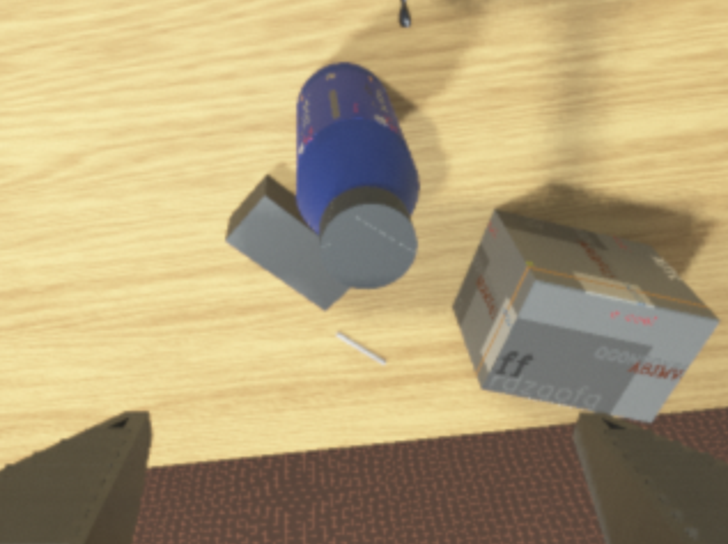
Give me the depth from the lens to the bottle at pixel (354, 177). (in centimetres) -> about 21.8 centimetres
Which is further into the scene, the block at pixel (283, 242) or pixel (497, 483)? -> pixel (497, 483)
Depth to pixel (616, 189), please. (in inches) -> about 14.3 inches
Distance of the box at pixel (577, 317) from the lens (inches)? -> about 12.3 inches
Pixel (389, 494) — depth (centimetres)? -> about 76.5 centimetres
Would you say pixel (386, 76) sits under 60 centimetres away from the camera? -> yes
